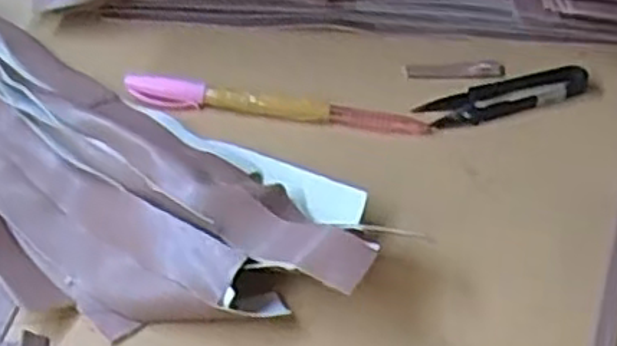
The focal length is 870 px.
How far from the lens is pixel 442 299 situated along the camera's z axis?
38.4 centimetres

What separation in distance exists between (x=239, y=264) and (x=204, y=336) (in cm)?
3.3

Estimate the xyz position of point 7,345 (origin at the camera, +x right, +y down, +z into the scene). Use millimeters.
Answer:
(-125, 72, 358)

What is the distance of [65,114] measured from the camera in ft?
1.410

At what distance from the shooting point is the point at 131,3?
520 millimetres

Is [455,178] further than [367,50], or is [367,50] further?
[367,50]

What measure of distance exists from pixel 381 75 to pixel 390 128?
0.061 metres

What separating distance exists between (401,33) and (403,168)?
11.4cm

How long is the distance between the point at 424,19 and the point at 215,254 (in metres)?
0.222

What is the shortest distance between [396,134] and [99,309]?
177mm

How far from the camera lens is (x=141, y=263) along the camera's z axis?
371 mm

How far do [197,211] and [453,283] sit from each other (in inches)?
4.71

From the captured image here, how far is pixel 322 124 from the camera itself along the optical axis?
454mm

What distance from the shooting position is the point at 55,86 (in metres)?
0.461

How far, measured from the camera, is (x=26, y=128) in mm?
437

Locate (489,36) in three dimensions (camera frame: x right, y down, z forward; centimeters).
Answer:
(10.6, -8.0, 51.2)

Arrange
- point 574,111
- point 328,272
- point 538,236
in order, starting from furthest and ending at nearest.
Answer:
point 574,111 > point 538,236 > point 328,272

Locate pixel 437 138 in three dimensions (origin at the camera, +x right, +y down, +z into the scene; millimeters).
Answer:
(68, -18, 454)

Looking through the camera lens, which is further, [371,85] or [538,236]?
[371,85]

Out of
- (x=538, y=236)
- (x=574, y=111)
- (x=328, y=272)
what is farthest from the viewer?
(x=574, y=111)

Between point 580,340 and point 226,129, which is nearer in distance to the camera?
point 580,340

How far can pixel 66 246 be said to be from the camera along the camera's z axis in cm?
39.2

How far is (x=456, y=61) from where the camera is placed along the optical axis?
50.1 centimetres
